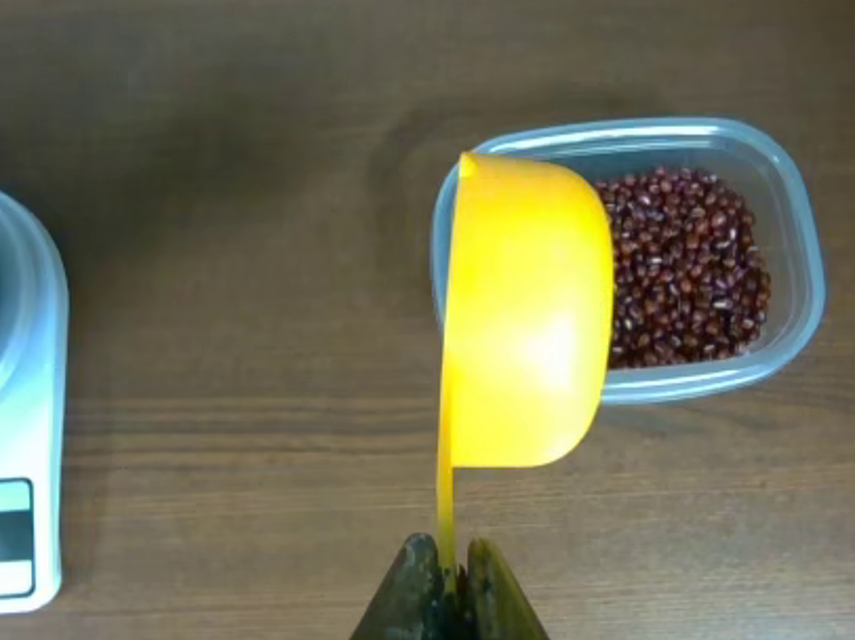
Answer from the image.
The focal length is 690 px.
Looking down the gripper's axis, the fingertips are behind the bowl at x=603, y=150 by 9 inches.
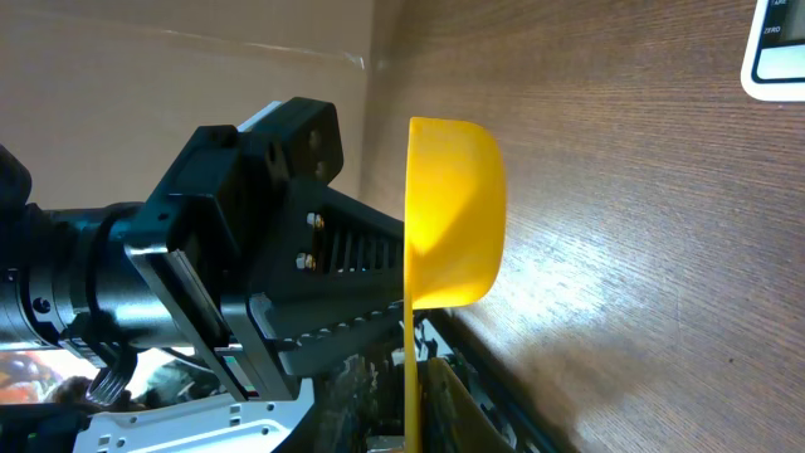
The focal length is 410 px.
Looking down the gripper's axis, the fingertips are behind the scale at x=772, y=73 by 4 inches.
